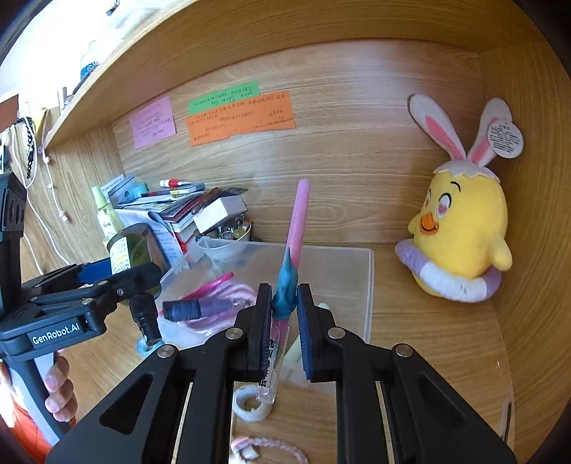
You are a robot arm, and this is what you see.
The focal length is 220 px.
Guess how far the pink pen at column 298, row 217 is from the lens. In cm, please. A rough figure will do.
14 centimetres
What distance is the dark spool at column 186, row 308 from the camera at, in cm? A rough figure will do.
23 centimetres
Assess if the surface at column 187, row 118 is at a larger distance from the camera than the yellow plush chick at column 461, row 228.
yep
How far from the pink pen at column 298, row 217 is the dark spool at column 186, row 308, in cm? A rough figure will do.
18 centimetres
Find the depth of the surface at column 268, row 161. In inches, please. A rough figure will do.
14 inches
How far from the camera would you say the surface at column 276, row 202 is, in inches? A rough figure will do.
16 inches
